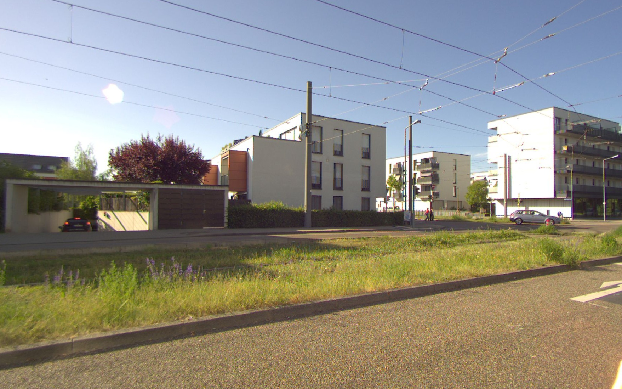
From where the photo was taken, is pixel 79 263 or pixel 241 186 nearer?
pixel 79 263

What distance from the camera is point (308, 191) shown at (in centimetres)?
2941

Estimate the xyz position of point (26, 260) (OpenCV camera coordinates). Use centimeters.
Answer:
(-709, 157, 875)

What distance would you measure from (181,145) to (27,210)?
462 inches

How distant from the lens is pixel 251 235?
1598cm

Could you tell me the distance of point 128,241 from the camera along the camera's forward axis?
1336cm

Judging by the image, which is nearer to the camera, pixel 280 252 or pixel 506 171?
pixel 280 252

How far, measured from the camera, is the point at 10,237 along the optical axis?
14.5m

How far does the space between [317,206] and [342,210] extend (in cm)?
213

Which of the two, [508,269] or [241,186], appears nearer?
[508,269]

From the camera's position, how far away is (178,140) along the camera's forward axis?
29.5 metres

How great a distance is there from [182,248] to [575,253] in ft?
37.6

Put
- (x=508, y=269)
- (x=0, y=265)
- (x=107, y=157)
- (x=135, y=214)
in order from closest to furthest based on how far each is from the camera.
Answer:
(x=508, y=269) → (x=0, y=265) → (x=135, y=214) → (x=107, y=157)

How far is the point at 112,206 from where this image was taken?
28290mm

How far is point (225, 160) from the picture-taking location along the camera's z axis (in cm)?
2991

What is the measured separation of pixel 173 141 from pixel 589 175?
64729 millimetres

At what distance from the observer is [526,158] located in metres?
55.6

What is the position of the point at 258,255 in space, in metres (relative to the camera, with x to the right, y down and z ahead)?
(-1.44, 1.63, 9.66)

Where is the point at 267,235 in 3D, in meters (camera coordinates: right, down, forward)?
(-2.08, 1.84, 16.48)

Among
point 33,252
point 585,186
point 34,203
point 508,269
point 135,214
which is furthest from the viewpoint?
point 585,186

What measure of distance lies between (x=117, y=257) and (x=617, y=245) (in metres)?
14.1

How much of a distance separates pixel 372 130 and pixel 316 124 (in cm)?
622

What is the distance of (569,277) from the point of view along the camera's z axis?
22.4 ft
